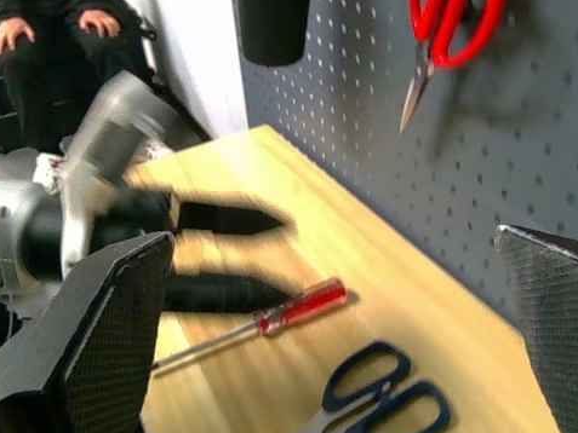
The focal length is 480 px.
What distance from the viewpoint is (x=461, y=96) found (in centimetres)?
37.4

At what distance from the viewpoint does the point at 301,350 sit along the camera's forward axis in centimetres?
40.5

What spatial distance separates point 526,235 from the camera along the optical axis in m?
0.092

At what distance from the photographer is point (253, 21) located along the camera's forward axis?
17.23 inches

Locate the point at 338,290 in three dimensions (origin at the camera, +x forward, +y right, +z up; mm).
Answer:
(443, 46, -69)

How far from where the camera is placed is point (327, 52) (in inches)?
20.98

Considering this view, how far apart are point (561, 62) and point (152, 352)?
0.300 m

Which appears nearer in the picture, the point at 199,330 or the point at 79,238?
the point at 79,238

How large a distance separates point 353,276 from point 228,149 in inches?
12.19

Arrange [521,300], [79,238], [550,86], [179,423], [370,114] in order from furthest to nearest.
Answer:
[370,114] → [179,423] → [550,86] → [79,238] → [521,300]

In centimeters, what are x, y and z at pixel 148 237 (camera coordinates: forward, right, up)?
(9.5, -2.8, -0.4)

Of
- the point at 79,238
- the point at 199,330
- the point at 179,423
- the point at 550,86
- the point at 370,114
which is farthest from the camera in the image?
the point at 370,114

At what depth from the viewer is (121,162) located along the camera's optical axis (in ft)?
0.801

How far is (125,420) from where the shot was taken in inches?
3.03

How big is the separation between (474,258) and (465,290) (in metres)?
0.033

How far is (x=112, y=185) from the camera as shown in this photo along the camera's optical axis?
24.8cm

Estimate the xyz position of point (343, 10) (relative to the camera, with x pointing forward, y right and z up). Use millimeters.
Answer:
(471, 55, 206)

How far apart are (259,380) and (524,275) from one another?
12.73 inches

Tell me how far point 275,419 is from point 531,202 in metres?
0.252

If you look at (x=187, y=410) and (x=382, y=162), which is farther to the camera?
(x=382, y=162)

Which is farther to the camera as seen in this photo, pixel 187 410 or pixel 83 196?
pixel 187 410

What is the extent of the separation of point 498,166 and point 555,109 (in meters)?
0.074

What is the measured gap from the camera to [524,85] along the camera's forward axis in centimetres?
31.8
